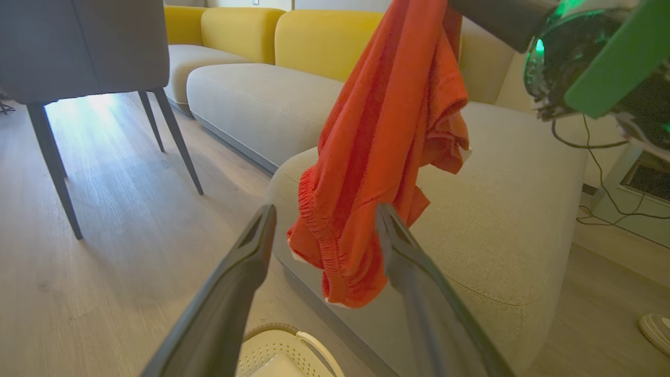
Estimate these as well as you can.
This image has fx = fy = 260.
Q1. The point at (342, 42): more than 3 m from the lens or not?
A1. no

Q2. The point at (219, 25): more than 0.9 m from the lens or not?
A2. yes

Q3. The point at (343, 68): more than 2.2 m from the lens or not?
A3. no

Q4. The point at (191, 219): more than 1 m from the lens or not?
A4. no

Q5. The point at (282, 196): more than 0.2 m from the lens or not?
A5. yes

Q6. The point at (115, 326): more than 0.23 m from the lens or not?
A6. yes

